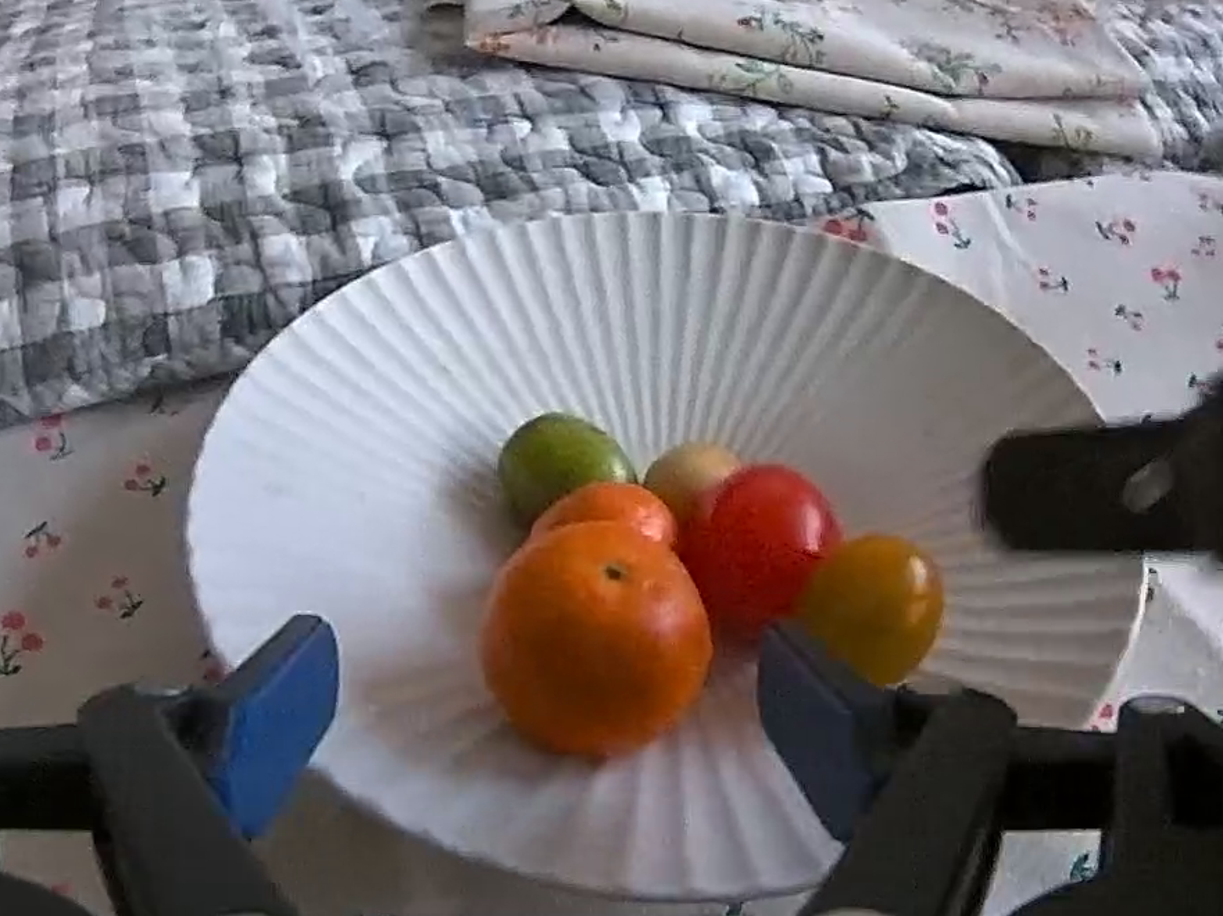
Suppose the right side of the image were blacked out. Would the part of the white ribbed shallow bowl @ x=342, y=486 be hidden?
No.
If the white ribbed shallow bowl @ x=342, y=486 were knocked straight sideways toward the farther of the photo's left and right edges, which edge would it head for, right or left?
Right.
